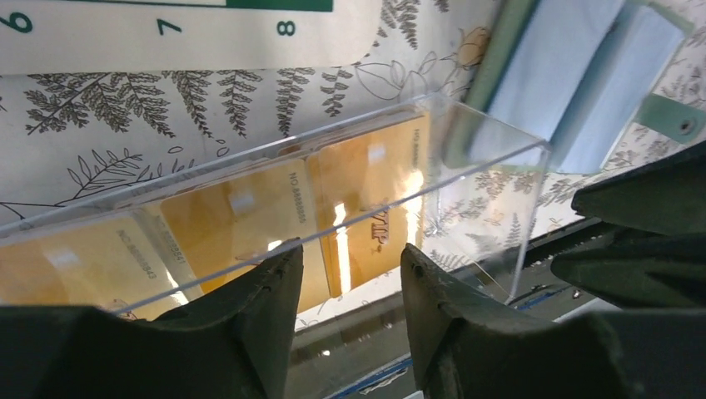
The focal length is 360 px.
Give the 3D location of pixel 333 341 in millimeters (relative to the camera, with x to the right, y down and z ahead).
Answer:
(-15, 94, 243)

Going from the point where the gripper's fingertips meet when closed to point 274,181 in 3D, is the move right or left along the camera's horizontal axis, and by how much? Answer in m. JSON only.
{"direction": "left", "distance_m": 0.029}

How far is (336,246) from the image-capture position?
16.9cm

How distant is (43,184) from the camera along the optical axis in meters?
0.120

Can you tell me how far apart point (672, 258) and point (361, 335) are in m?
0.187

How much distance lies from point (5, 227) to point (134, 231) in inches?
1.59

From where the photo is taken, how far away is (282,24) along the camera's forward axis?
124 millimetres

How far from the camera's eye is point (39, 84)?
106mm

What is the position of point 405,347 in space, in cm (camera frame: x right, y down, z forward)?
(4.2, 11.8, 29.2)

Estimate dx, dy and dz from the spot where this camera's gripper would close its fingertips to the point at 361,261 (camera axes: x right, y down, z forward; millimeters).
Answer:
(6, 11, 34)

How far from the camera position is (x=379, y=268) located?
19.4 centimetres

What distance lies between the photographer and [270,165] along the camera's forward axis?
5.42 inches

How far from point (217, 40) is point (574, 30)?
0.576 feet

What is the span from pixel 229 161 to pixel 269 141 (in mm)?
18

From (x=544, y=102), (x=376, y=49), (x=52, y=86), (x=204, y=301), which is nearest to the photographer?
(x=204, y=301)

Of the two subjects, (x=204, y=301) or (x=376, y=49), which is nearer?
(x=204, y=301)

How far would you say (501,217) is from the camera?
0.251 m

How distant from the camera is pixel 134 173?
13.1 centimetres

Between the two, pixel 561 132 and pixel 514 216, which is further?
pixel 514 216

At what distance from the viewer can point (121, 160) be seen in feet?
0.413

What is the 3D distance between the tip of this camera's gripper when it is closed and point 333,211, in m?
0.018

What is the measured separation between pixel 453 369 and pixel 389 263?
0.416 feet

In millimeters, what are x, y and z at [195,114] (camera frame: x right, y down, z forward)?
(-58, -32, 129)

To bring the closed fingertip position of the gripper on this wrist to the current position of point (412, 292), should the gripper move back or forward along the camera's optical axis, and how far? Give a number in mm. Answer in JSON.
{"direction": "back", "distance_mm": 33}

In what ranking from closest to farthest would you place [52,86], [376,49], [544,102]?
[52,86], [376,49], [544,102]

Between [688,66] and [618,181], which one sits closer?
[618,181]

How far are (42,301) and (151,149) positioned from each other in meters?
0.064
